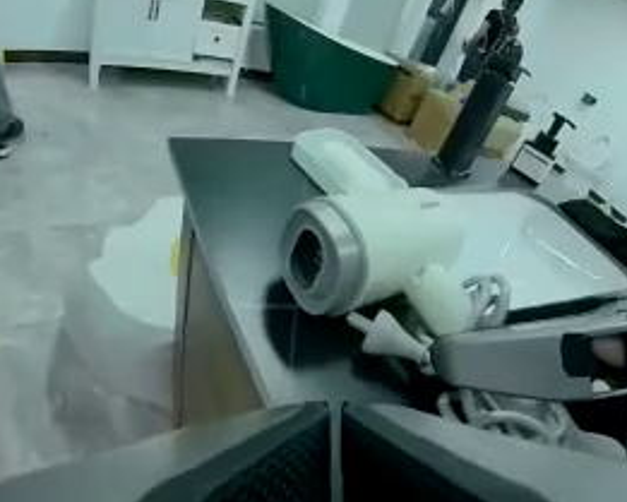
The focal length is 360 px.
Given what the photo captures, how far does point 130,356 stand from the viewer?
2.507 feet

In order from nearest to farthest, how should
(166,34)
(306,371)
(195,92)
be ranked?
(306,371) < (166,34) < (195,92)

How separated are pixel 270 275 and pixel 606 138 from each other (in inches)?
186.07

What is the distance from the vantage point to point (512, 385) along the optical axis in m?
0.144

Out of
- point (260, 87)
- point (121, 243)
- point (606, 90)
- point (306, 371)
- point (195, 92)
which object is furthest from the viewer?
point (606, 90)

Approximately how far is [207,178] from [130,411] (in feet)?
2.607

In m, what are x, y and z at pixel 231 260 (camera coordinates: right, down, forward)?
(-0.056, 0.007, 0.248)

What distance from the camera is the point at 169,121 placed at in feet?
6.324

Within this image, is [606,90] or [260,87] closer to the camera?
[260,87]

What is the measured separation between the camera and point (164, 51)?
202.7 cm

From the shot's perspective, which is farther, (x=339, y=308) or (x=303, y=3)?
(x=303, y=3)

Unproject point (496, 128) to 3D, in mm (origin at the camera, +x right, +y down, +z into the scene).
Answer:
(1475, -980, 2631)

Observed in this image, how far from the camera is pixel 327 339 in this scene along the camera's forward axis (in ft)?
0.729

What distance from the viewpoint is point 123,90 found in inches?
79.82

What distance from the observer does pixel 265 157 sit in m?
0.365

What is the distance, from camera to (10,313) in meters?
0.884

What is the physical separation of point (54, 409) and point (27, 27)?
2480 millimetres

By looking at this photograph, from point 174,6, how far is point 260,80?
1.098 m

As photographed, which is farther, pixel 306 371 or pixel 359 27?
pixel 359 27

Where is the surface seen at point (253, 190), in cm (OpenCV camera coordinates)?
(-5.3, -5.2, 31.4)

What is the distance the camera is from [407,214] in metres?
0.224

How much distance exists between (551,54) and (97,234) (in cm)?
536.5

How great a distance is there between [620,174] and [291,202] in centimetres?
494.3
